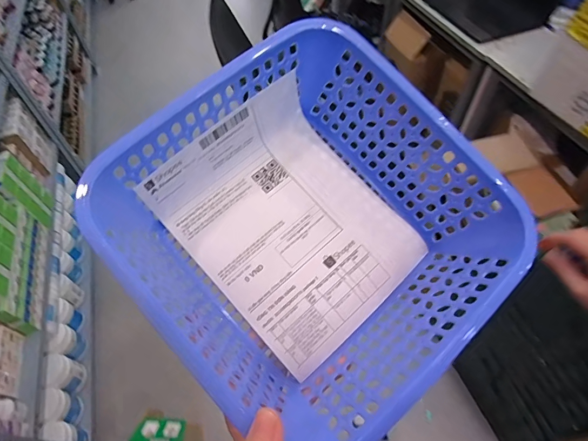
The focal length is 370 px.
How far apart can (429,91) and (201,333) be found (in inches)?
60.32

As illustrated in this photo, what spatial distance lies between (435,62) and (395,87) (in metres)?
1.399

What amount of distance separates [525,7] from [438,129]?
1.511m

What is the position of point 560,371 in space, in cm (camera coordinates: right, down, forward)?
(58.4, 33.1, 82.9)

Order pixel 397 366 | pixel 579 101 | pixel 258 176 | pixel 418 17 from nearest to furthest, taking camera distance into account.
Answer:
1. pixel 397 366
2. pixel 258 176
3. pixel 579 101
4. pixel 418 17

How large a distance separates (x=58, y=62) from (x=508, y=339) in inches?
88.02

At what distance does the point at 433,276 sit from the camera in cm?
28.7

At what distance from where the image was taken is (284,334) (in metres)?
0.270

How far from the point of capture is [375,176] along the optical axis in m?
0.316

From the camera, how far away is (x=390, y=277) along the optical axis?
0.292 m

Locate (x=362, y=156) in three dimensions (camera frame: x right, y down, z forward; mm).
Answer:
(58, -54, 314)

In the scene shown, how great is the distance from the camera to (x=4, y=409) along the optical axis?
849 millimetres

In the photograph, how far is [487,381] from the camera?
113.9 cm

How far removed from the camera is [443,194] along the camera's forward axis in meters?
0.278

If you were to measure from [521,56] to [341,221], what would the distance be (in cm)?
116.8

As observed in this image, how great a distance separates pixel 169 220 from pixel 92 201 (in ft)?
0.262

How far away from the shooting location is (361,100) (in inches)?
11.08

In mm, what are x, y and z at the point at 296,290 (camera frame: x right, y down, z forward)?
(2, 53, 280)

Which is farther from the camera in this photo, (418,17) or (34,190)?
(418,17)

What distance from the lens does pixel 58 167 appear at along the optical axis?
150.9cm

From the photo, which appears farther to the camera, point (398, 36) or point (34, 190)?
point (398, 36)

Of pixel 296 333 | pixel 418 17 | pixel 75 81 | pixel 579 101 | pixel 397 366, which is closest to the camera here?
pixel 397 366
